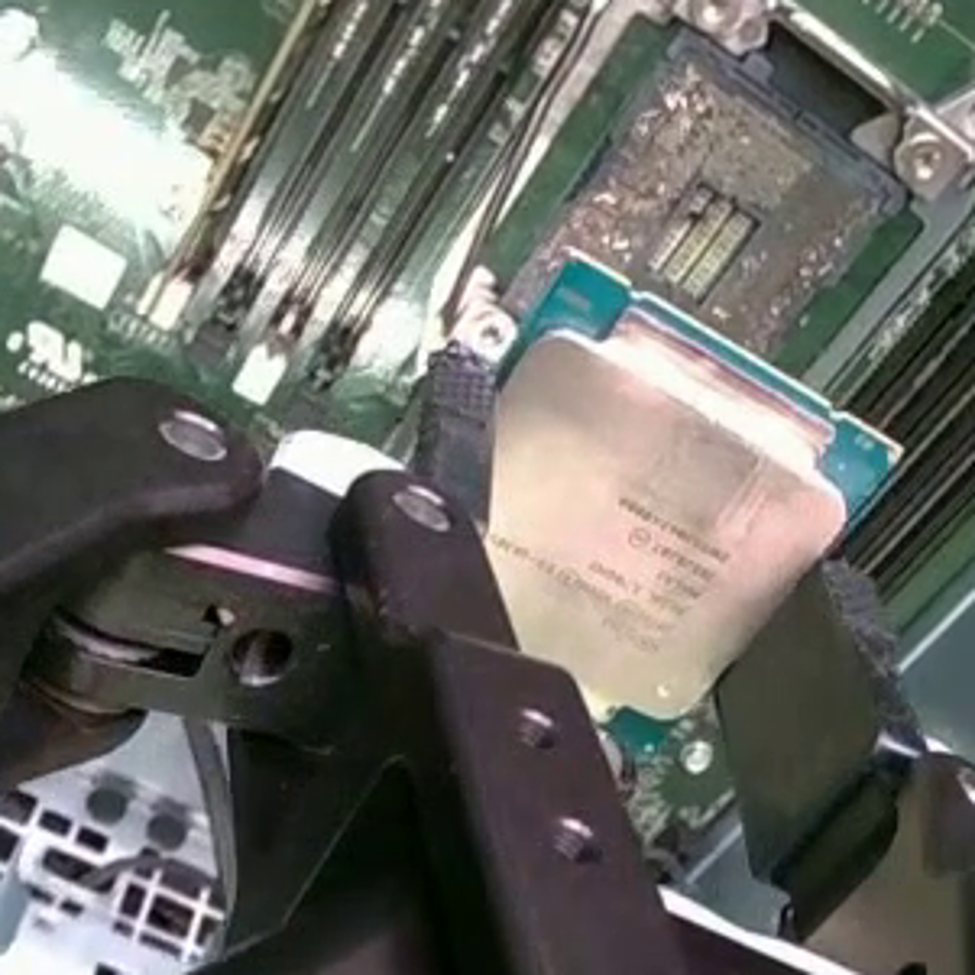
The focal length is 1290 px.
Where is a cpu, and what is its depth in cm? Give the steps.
Position in the image: (668, 497)
Endpoints: (494, 415), (783, 595)
Apparent size = sqrt((783 - 494)^2 + (595 - 415)^2) = 340 px
Physical size: about 4.1 cm
Distance from the camera = focal length * physical size / apparent size = 1290 * 4.1 / 340 = 15.6 cm
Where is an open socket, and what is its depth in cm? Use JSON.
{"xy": [749, 189], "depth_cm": 23.2}
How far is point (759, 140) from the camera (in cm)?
22.7
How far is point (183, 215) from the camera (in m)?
0.24
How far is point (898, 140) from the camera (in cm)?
22.6
